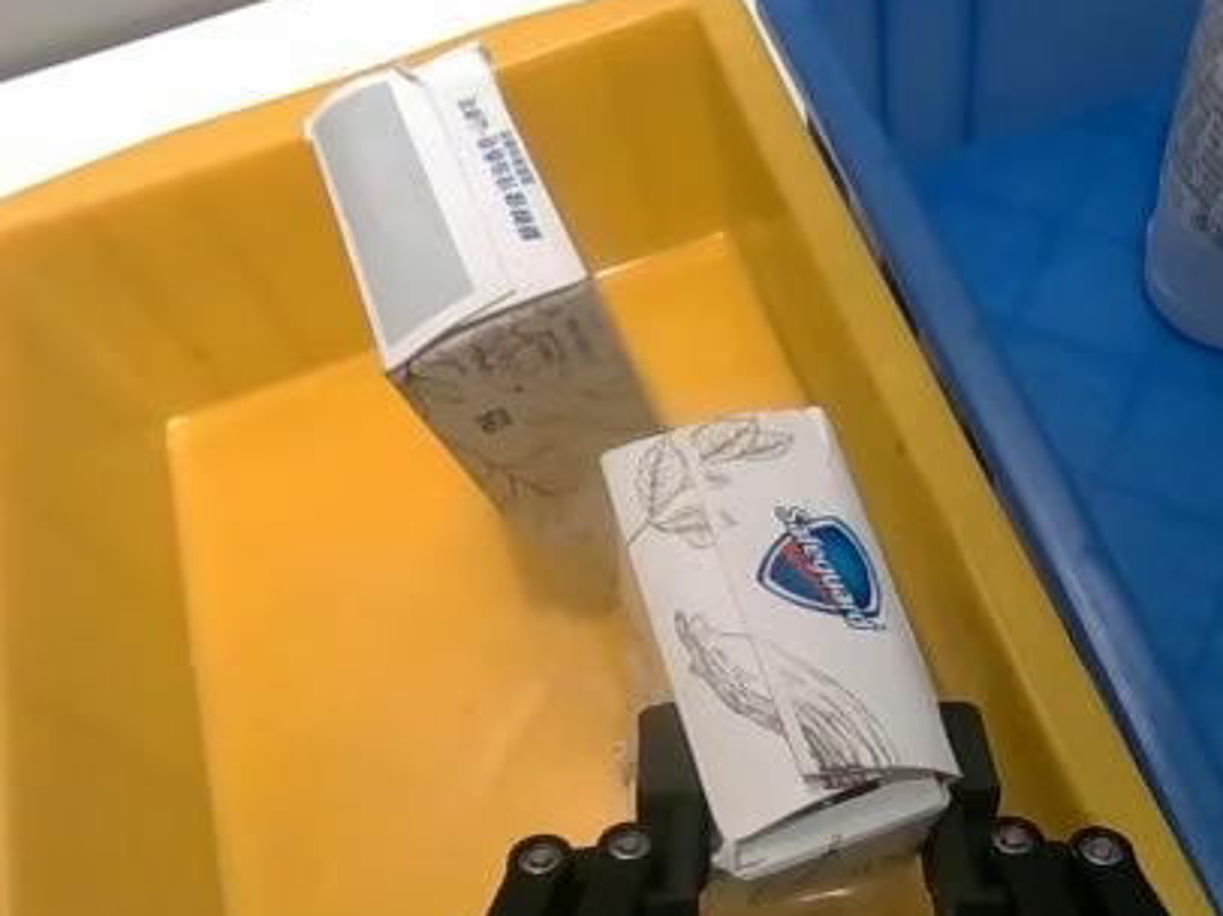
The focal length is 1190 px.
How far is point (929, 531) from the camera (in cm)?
20.8
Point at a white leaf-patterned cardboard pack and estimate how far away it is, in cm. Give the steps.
Pixel: (772, 619)
Endpoints: (716, 419), (847, 851)
Span in the image = √((847 − 716)² + (851 − 419)²) = 451 px
Actual span ≈ 6.1 cm
Depth = focal length × actual span ÷ span in the image = 1190 × 6.1 ÷ 451 = 16.1 cm
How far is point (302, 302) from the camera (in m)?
0.291
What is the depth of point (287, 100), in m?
0.256
